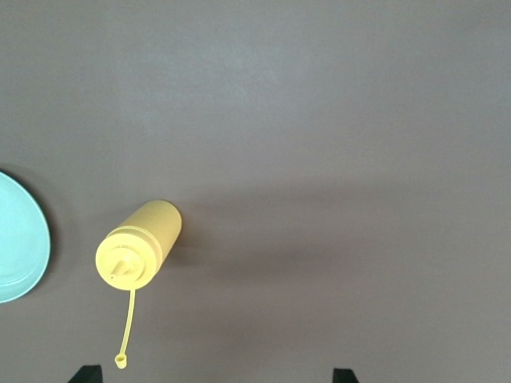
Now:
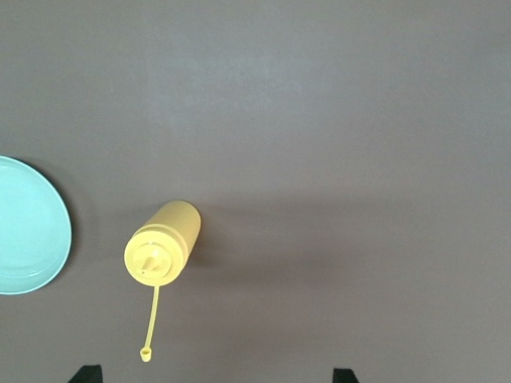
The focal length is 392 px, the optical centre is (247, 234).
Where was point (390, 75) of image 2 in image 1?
[368, 58]
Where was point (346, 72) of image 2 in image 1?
[322, 57]
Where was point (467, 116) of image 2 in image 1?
[451, 97]
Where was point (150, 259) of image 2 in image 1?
[121, 263]
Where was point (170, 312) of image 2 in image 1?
[157, 314]
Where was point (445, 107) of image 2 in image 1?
[428, 89]
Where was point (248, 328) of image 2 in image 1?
[237, 326]
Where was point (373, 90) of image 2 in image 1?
[351, 75]
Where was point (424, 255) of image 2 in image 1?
[414, 243]
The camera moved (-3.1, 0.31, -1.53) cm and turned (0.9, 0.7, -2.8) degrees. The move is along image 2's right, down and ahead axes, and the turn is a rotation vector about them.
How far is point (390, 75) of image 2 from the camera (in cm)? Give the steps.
In image 1: (368, 58)
Lens distortion: small
With the camera's turn undone = (368, 58) rotated by (-0.9, -0.7, 2.8) degrees = (370, 72)
Parallax in x = 370 - 390 = -20 px
Pixels from centre = 370 - 247 = 123 px
Depth = (focal length * move right - pixels from centre * move ahead) / parallax = (392 * (-3.1) - 123 * (-1.53)) / (-20) = (-1215.2 - (-188.19)) / (-20) = -1027.01 / (-20) = 51.4 cm
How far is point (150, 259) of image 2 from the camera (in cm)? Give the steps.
In image 1: (121, 263)
Lens distortion: small
With the camera's turn undone = (121, 263) rotated by (-0.9, -0.7, 2.8) degrees = (114, 263)
Parallax in x = 114 - 150 = -36 px
Pixels from centre = 114 - 247 = -133 px
Depth = (focal length * move right - pixels from centre * move ahead) / parallax = (392 * (-3.1) - (-133) * (-1.53)) / (-36) = (-1215.2 - 203.49) / (-36) = -1418.69 / (-36) = 39.4 cm
